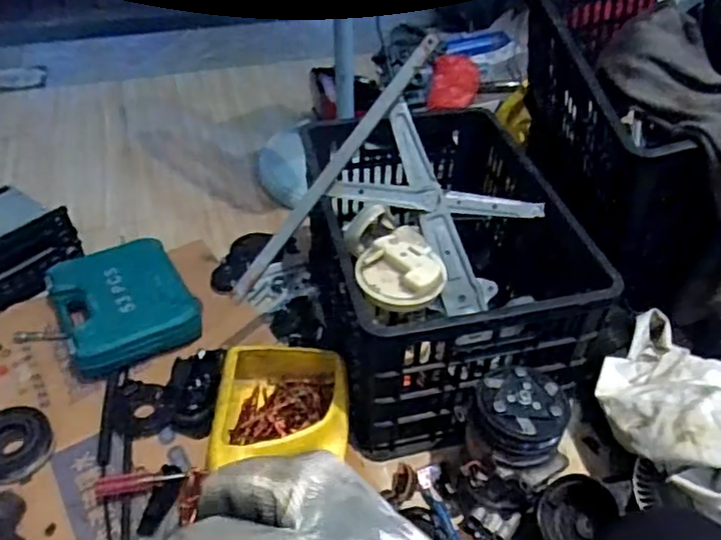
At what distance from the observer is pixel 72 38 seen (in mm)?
2118

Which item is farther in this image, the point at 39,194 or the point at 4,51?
the point at 4,51

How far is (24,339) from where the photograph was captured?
1.088 metres

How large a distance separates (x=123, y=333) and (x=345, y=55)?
0.729 meters

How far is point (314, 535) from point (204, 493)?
5.4 cm

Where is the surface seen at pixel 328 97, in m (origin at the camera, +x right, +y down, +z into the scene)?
(-0.073, -0.405, 1.487)

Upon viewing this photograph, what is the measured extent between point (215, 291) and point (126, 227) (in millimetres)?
310

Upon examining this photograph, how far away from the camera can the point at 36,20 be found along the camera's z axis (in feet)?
6.755

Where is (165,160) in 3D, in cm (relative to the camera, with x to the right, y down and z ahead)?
(-46.3, -26.2, 153.2)

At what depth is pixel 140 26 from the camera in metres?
2.234

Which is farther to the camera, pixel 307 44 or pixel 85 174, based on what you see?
pixel 307 44

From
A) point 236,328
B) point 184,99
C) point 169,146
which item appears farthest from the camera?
point 184,99

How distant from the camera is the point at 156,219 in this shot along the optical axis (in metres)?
1.344

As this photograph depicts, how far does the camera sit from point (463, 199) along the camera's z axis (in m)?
0.910

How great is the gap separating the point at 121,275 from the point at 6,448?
12.80 inches

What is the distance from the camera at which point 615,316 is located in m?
0.970

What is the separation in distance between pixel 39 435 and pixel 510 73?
4.395 feet

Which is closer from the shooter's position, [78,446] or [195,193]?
[78,446]

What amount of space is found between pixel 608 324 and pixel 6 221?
1085mm

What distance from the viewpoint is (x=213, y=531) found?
27.4 cm

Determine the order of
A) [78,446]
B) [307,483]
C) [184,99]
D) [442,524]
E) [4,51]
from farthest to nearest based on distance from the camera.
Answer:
[4,51], [184,99], [78,446], [442,524], [307,483]

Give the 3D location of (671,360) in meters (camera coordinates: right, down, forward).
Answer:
(0.464, 0.135, 0.924)

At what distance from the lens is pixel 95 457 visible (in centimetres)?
91.4
